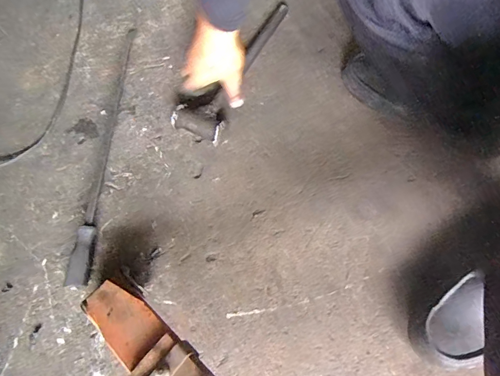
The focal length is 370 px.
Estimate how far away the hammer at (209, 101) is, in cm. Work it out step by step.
Opposite edges: (279, 1), (203, 139)
Real size across the view ≈ 30.8 cm
Size in pixels = √((279 − 203)² + (139 − 1)²) = 158 px
Distance from the camera = focal length × real size ÷ size in pixels = 370 × 30.8 ÷ 158 = 72.1 cm
